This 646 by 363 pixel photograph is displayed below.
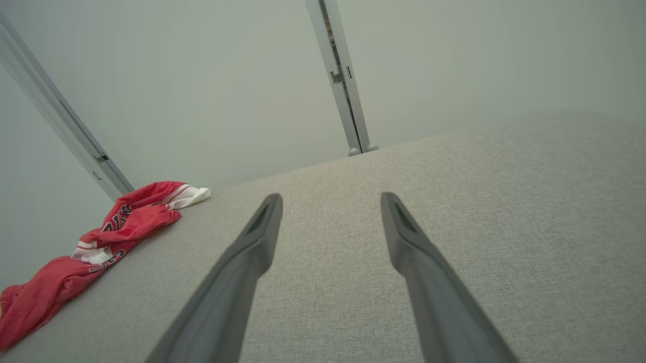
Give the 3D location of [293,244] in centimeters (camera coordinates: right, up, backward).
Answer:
(-3.8, -8.5, -32.9)

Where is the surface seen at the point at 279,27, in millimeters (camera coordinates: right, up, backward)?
(-126, 447, -718)

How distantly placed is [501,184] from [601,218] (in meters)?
0.097

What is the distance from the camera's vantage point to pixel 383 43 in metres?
0.706

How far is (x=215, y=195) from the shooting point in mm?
568

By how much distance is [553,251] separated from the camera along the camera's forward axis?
21.9 cm

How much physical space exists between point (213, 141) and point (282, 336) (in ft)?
2.762

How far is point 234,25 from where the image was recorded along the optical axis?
725mm

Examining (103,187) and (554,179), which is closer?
(554,179)

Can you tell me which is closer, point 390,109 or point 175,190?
point 175,190

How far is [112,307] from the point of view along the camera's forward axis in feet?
1.136

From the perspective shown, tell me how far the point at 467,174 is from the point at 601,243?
0.156 m

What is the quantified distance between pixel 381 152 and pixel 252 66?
0.529m

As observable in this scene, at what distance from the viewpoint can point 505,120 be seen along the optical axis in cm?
46.3

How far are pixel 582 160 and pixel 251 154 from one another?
0.881 meters

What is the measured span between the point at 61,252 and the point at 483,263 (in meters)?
1.126

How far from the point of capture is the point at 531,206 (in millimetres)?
265

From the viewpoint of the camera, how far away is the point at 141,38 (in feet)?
2.506

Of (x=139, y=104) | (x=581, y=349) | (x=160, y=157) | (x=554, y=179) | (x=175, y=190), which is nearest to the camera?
(x=581, y=349)

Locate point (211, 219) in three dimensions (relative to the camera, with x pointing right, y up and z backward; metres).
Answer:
(-0.209, -0.073, -0.465)

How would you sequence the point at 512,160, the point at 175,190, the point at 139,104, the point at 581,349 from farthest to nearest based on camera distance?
the point at 139,104 > the point at 175,190 > the point at 512,160 > the point at 581,349

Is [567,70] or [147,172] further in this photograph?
[147,172]

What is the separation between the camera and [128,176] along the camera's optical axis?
105.0cm
